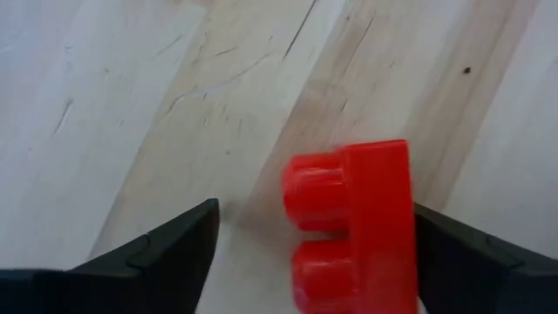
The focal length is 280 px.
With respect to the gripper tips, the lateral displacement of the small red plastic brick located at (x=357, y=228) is 12 millimeters right.
